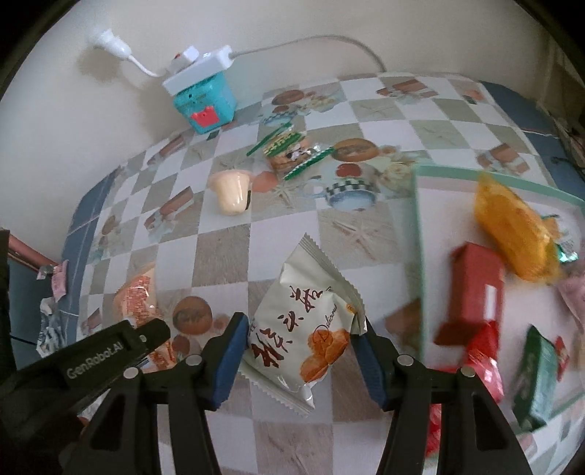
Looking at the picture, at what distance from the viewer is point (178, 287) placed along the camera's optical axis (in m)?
0.216

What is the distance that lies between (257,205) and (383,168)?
5.31 inches

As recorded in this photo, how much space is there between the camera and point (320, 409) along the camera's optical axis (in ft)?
0.468

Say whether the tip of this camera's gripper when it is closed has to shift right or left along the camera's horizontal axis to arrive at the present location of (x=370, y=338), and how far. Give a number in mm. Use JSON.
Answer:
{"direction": "right", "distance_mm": 30}

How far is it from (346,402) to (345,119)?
306mm

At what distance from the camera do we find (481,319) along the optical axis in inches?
4.33

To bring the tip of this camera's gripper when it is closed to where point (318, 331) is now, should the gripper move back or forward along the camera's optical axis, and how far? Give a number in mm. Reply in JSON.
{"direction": "back", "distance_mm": 34}

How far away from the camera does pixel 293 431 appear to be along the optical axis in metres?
0.140

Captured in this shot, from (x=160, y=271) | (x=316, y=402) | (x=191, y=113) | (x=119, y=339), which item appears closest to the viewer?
(x=119, y=339)

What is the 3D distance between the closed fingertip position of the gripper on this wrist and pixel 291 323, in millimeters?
30

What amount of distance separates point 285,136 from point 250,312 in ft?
0.615

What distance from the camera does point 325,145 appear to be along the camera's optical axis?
0.234 meters

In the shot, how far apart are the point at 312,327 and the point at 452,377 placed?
0.065 m

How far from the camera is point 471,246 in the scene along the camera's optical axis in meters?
0.128

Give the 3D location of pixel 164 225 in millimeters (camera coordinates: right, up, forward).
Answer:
(-173, 42, 257)

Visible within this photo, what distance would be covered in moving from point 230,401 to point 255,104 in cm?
41.5

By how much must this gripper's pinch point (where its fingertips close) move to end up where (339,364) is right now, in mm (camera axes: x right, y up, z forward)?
(31, -43, 24)

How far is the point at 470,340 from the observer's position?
115mm

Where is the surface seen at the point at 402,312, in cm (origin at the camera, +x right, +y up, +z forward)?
(8.0, -4.2, 15.5)

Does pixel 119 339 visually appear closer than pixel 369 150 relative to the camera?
Yes

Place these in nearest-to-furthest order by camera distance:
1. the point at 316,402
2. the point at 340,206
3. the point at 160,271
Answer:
the point at 316,402 → the point at 340,206 → the point at 160,271

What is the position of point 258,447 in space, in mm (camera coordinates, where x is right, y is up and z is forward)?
(-33, -162, 139)

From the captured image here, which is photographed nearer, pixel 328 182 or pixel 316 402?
pixel 316 402

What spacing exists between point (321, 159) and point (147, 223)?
253 millimetres

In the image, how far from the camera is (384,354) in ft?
0.248

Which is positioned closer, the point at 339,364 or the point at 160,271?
the point at 339,364
